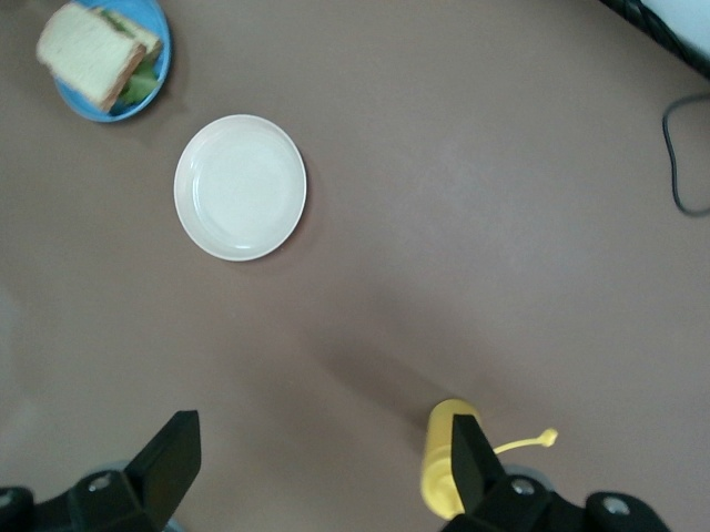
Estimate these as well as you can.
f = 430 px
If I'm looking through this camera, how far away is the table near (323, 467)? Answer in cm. 60.2
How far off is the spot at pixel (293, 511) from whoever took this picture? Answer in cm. 61.5
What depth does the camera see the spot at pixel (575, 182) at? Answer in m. 0.515
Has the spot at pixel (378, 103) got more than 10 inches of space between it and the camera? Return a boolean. true
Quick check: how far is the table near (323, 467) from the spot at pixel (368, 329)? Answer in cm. 20.9
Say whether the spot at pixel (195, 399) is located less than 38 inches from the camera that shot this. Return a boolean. true
